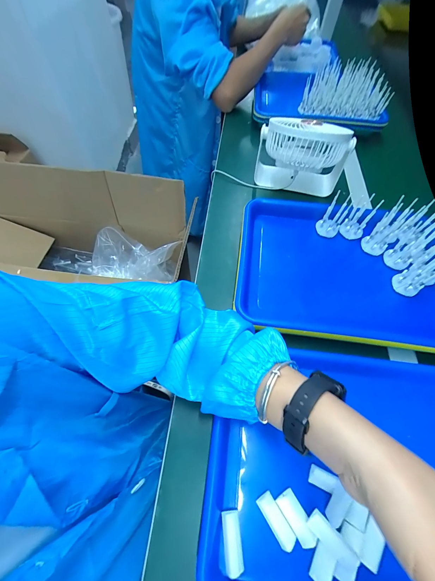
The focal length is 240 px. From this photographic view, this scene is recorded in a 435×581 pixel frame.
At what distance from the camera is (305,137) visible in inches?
15.73

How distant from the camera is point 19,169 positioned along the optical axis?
2.047 ft

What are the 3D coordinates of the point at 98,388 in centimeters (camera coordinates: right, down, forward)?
(-12.2, 10.1, 25.2)

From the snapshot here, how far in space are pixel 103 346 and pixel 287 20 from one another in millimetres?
903

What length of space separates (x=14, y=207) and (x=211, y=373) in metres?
0.830

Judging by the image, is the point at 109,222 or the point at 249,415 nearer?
the point at 249,415

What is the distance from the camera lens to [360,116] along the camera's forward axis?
61.1 cm

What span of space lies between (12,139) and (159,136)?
0.720m

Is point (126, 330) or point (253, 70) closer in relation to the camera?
point (126, 330)

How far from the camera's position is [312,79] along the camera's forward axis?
62.7 cm

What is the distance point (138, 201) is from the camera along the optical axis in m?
0.697

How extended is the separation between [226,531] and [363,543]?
0.136 meters

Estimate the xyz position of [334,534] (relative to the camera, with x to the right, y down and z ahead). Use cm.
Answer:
(11.6, 24.2, 24.3)

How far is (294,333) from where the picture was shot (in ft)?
1.106

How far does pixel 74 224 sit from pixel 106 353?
2.326 feet

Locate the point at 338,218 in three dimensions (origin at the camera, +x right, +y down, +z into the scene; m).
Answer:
(0.208, -0.123, 0.420)

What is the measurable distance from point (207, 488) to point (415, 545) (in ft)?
0.676

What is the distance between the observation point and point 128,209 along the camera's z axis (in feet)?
2.383

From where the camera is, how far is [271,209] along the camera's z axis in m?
0.449

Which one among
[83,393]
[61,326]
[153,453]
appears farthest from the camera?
[153,453]

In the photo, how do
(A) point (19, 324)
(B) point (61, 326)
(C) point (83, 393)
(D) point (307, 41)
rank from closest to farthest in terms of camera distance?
(A) point (19, 324)
(B) point (61, 326)
(C) point (83, 393)
(D) point (307, 41)

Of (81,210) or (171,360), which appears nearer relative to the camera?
(171,360)

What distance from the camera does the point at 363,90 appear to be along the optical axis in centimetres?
61.2
